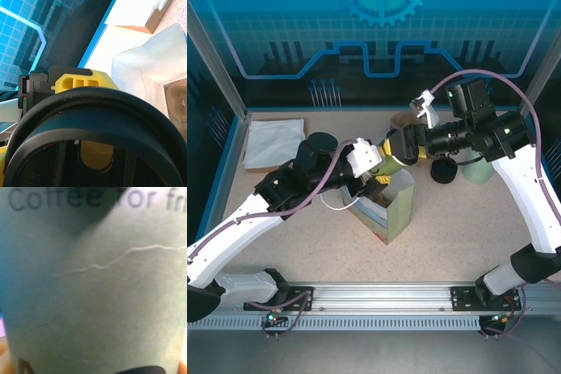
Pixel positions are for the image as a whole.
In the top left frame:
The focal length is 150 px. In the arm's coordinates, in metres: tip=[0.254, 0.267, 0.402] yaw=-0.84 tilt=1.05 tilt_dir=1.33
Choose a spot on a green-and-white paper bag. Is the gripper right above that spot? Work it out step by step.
Green-and-white paper bag: at (149, 74)
Where the gripper would land: (92, 151)
Offset right in the image ≈ -0.054 m, after correcting for the viewing angle (in raw pixels, the point is right of the landing spot)
Offset up in the image ≈ 0.157 m
Image right, in the arm's axes = (cos(yaw), sin(yaw)) = (cos(-0.84), sin(-0.84)) = (0.667, -0.745)
Image up, in the arm's axes = (-sin(yaw), cos(yaw)) = (0.745, 0.667)
Move = offset right · image right + offset up · image up = -0.054 · (0.667, -0.745) + 0.157 · (0.745, 0.667) = (0.081, 0.145) m
New position = tip + move = (0.254, 0.267) + (0.081, 0.145) = (0.335, 0.412) m
Length of the move = √(0.081² + 0.145²) = 0.166 m
Lined up (within 0.02 m)? 0.166 ≥ 0.02, so no
